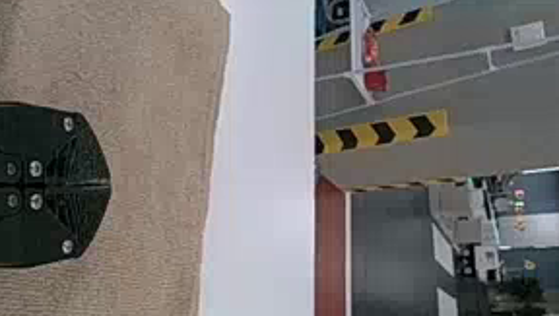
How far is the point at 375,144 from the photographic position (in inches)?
87.43

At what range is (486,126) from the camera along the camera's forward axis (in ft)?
6.654

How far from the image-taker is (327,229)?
8.900 feet

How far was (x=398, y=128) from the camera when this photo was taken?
7.056 ft

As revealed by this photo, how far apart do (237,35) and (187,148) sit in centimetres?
15.1

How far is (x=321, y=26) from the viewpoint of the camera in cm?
260.1

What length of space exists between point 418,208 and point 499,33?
144.34 inches

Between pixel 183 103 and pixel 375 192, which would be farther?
pixel 375 192

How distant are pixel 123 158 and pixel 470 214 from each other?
6.894 m

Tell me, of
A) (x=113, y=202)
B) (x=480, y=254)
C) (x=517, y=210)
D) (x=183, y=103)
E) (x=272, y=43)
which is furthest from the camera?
(x=517, y=210)

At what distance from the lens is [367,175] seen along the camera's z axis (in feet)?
8.731

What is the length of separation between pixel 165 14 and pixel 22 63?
4.76 inches

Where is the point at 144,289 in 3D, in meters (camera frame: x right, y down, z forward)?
(-0.078, 0.077, 0.236)

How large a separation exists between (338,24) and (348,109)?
0.635m

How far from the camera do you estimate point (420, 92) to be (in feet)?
7.041

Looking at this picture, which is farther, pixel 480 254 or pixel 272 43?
pixel 480 254

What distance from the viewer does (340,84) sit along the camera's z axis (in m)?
2.376

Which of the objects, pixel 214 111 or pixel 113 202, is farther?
pixel 214 111

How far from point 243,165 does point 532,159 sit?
7.881 feet

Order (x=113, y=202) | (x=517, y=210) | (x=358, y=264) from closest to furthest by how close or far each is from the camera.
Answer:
(x=113, y=202)
(x=358, y=264)
(x=517, y=210)

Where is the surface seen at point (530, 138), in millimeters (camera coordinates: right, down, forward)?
(1211, -91, 2121)

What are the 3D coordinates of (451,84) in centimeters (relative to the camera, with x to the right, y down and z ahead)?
(81.5, -34.9, 208.7)

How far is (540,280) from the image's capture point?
453.62 inches
